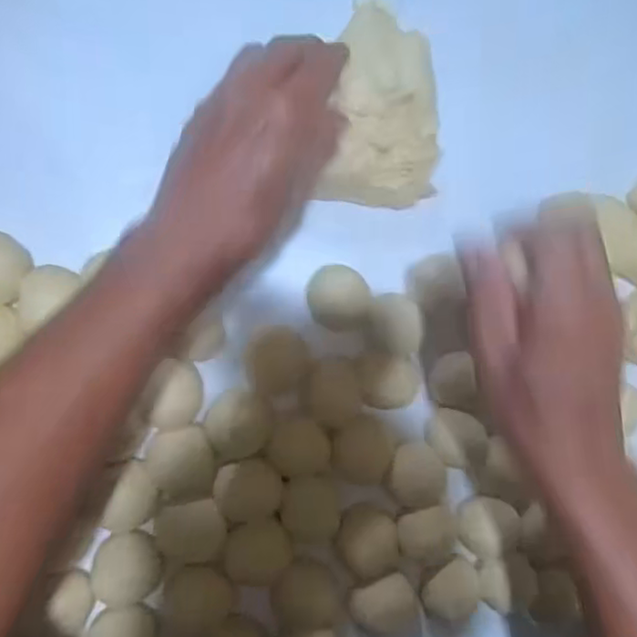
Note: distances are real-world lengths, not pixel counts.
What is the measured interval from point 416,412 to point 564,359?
0.20m

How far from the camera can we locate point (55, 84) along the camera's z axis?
0.49 m

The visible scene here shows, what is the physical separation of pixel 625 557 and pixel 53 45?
0.51 metres

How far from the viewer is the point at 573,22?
72.3 centimetres

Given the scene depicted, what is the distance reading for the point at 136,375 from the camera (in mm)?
311

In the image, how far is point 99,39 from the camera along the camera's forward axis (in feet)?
1.65

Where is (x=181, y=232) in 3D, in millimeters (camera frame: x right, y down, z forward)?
(-68, -43, 315)

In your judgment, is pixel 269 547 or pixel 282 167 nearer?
pixel 282 167

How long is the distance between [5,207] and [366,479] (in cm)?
33.9

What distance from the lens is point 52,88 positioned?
1.603 feet

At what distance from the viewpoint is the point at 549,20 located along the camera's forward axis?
2.394 feet

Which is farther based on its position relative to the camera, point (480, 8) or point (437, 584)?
point (480, 8)

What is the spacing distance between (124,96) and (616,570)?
18.95 inches

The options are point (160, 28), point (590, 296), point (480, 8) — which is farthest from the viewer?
point (480, 8)

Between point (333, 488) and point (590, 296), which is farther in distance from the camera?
point (333, 488)

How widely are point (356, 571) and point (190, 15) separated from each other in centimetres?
47.7

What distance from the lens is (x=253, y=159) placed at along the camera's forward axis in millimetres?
317

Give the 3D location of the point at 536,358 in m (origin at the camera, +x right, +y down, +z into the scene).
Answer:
(0.105, 0.019, 0.300)

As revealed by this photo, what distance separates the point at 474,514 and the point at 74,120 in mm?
439

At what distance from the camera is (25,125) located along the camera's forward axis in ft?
1.58

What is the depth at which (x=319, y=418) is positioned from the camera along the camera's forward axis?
1.527ft

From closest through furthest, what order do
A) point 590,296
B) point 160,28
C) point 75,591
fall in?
1. point 590,296
2. point 75,591
3. point 160,28

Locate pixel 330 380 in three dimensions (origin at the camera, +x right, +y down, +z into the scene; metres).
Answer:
(0.009, 0.045, 0.462)
